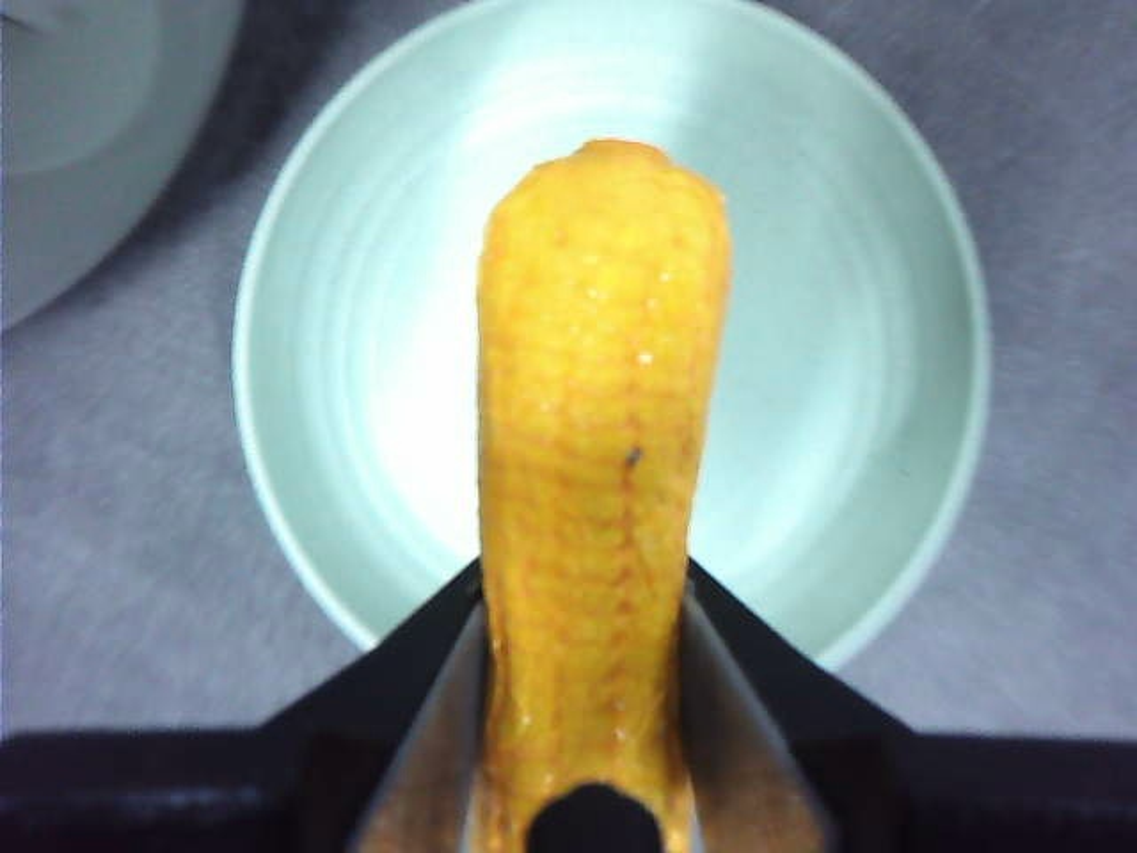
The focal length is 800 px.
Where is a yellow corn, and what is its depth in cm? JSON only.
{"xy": [606, 258], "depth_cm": 9.4}
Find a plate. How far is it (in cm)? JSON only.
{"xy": [850, 391], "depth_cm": 24.3}
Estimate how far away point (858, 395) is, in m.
0.243
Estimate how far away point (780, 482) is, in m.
0.245
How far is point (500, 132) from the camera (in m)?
0.221
